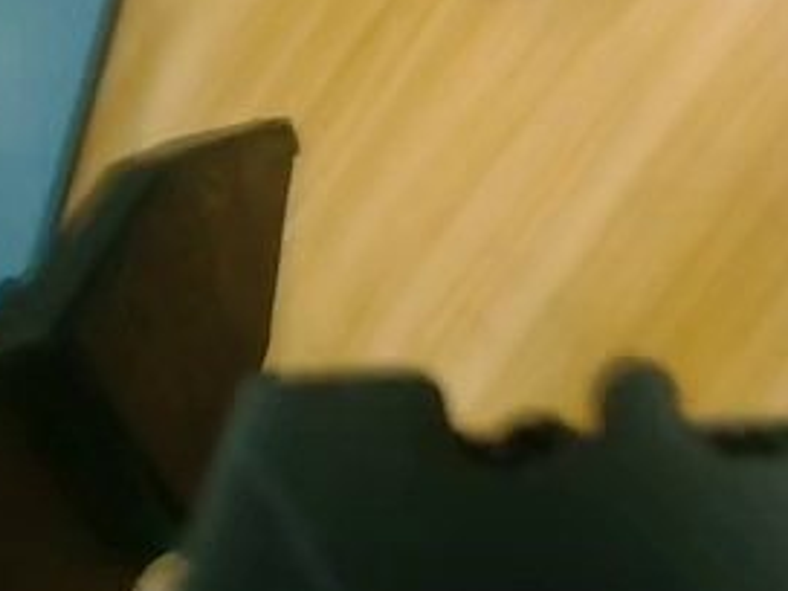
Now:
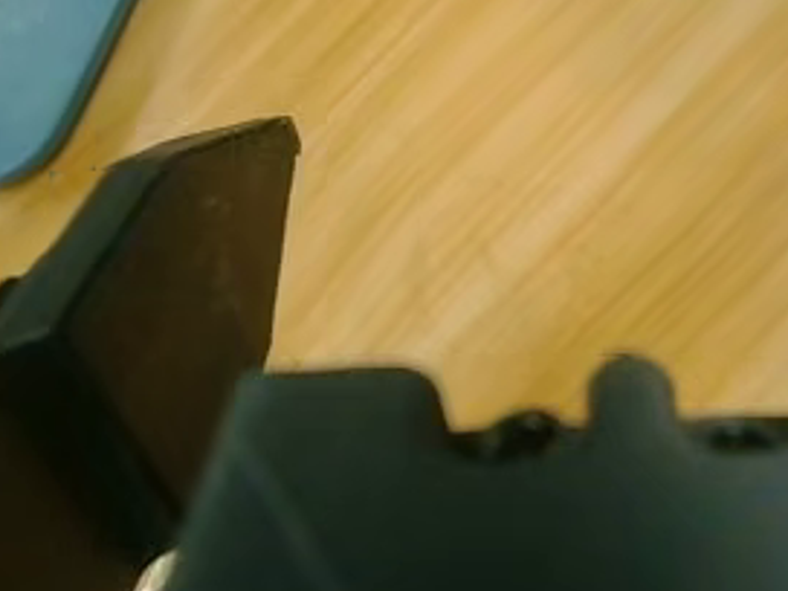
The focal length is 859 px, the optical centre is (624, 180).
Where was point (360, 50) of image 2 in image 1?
[324, 135]
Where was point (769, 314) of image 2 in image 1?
[771, 354]
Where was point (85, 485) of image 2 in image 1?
on the gripper
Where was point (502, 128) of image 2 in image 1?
[479, 198]
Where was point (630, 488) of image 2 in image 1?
on the gripper
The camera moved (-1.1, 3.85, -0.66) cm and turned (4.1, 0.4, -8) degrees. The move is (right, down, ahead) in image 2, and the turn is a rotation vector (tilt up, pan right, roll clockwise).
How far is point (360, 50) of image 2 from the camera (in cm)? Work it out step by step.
In image 1: (324, 135)
Lens distortion: small
Corrected for the turn = (324, 135) rotated by (-4.1, -0.4, 8) degrees = (323, 155)
Disparity in y = 155 - 50 = 105 px
Pixels from centre = 155 - 180 = -25 px
Depth = (focal length × move down - pixels from centre × move ahead) / disparity = (859 × 3.85 - (-25) × (-0.66)) / 105 = (3307.15 - 16.5) / 105 = 3290.65 / 105 = 31.3 cm
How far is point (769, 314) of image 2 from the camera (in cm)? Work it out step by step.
In image 1: (771, 354)
Lens distortion: small
Corrected for the turn = (771, 354) rotated by (-4.1, -0.4, 8) degrees = (737, 437)
Disparity in y = 437 - 314 = 123 px
Pixels from centre = 437 - 180 = 257 px
Depth = (focal length × move down - pixels from centre × move ahead) / disparity = (859 × 3.85 - 257 × (-0.66)) / 123 = (3307.15 - (-169.62)) / 123 = 3476.77 / 123 = 28.3 cm
